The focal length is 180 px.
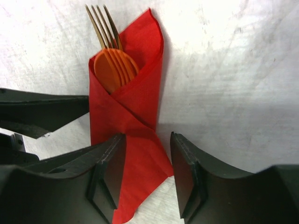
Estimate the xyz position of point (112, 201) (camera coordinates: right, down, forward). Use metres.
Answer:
(-0.020, 0.050, 0.102)

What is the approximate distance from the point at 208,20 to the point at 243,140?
0.267 ft

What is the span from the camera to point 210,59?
119mm

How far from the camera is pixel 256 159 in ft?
0.402

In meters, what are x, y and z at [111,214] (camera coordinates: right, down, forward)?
(-0.021, 0.058, 0.102)

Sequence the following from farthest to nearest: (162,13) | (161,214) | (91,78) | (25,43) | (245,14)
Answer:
(25,43), (161,214), (91,78), (162,13), (245,14)

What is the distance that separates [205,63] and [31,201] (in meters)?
0.116

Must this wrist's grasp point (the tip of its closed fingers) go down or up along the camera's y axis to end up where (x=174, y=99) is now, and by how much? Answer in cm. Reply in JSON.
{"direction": "up", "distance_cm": 2.8}

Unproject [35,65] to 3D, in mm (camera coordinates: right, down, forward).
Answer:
(-143, -59, 230)

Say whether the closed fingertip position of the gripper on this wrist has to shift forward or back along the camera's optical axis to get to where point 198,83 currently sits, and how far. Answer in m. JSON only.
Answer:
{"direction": "back", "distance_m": 0.021}

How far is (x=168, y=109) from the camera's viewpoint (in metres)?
0.147

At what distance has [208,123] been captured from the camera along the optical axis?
0.435ft

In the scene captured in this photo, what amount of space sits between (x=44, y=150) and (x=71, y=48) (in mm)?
188

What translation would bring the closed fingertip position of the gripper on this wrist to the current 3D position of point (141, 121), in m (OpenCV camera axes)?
(-0.003, -0.010, 0.003)

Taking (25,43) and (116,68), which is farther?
(25,43)

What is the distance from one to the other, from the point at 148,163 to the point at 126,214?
0.080m

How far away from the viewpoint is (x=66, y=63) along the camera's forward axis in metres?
0.197

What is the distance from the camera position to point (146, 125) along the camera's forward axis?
0.504ft

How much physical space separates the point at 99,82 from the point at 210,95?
0.086 metres

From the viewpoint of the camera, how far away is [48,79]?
8.85 inches

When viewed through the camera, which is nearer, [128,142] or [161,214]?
[128,142]

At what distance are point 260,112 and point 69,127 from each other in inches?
8.21

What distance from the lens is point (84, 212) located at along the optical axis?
2.53 inches

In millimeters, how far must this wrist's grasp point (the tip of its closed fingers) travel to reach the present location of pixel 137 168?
38

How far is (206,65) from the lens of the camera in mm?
121

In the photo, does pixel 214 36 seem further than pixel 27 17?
No

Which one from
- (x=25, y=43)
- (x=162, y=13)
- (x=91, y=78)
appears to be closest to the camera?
(x=162, y=13)
